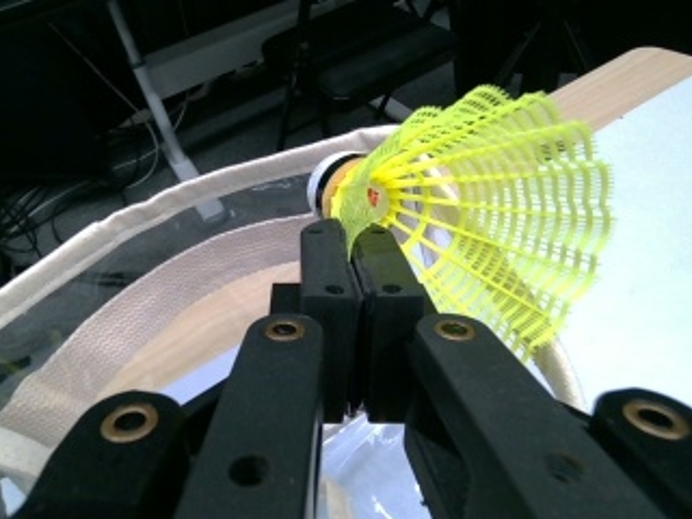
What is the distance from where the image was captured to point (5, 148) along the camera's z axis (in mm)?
1398

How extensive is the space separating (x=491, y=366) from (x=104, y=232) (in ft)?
0.47

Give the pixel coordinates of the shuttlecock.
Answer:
(491,215)

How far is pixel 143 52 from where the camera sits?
142.4 cm

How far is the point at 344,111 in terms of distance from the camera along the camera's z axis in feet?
3.56

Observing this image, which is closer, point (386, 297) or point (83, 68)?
point (386, 297)

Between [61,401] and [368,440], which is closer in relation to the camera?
[61,401]

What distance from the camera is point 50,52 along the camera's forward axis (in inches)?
46.58

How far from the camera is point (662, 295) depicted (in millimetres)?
341

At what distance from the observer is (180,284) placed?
7.92 inches

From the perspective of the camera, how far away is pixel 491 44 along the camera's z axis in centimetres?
143.3

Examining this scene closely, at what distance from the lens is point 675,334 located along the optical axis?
320mm

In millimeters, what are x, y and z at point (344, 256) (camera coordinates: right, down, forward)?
(0, -1, 100)

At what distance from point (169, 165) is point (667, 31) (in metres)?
1.52

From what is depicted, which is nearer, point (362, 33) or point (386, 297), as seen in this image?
point (386, 297)

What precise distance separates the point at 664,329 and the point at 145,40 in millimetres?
1586

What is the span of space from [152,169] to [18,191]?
0.50 metres

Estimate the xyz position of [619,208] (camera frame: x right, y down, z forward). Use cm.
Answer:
(22.3, -4.2, 40.1)
